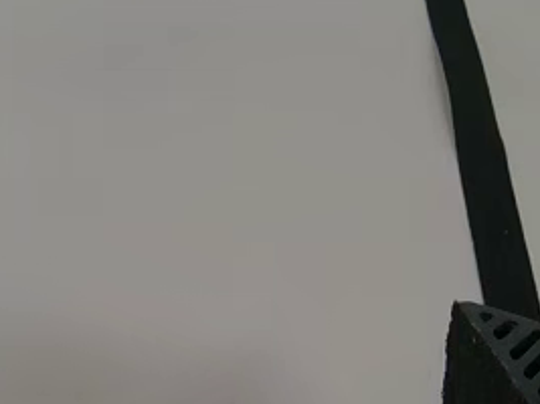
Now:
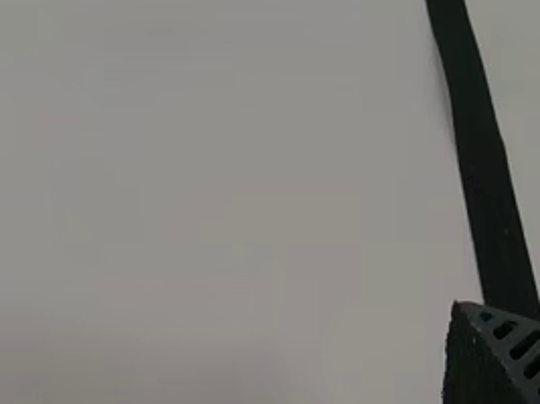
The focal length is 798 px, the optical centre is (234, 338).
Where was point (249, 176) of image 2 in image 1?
[249, 177]
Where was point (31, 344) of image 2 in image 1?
[31, 345]
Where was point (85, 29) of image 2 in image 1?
[85, 29]
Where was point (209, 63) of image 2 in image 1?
[209, 64]
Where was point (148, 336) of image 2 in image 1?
[148, 337]
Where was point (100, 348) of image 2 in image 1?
[100, 349]
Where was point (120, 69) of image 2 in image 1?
[120, 70]
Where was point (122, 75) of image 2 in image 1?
[122, 76]
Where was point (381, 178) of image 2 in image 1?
[381, 179]
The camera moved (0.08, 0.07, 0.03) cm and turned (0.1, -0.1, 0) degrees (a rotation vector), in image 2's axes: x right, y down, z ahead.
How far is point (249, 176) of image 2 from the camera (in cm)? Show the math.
Same point in image 1: (249, 177)
Lens distortion: small
Without the rotation = (249, 177) rotated by (-0.1, 0.1, 0) degrees = (250, 178)
Shift in y = 178 - 176 = 2 px, too small to triangulate
Depth by eye: about 39.0 cm
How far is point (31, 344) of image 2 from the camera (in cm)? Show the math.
Same point in image 1: (31, 345)
Lens distortion: small
Without the rotation = (31, 345) rotated by (-0.1, 0.1, 0) degrees = (32, 346)
Shift in y = 346 - 344 = 2 px, too small to triangulate
Depth by eye: about 32.9 cm
